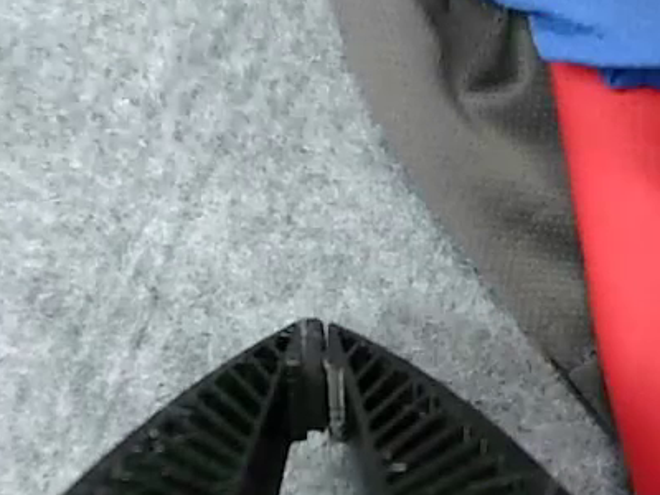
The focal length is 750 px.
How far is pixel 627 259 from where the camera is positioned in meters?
0.115

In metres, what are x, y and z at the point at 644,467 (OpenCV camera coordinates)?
(0.049, 0.034, 0.116)

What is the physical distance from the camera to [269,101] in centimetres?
14.9

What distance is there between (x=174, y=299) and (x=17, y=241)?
3.4cm

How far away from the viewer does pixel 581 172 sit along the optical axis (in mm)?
122

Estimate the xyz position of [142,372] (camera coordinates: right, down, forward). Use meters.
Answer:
(-0.035, 0.024, 0.144)

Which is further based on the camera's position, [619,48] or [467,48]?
[467,48]

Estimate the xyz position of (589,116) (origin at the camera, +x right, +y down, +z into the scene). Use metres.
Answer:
(0.042, -0.021, 0.118)

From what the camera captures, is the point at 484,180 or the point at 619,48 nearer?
the point at 619,48

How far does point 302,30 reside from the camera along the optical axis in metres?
0.151

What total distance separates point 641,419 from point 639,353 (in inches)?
0.41

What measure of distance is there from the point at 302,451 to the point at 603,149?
75 mm

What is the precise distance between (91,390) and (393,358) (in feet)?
0.204

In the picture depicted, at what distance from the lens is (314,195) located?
0.146 m

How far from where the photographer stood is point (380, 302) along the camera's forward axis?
142mm

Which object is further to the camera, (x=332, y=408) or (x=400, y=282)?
(x=400, y=282)

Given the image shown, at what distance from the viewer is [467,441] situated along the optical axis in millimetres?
98

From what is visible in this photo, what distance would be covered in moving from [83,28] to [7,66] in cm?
1.7

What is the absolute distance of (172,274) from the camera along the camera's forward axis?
146 millimetres

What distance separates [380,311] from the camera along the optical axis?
0.464 feet

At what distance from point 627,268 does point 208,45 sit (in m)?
0.092
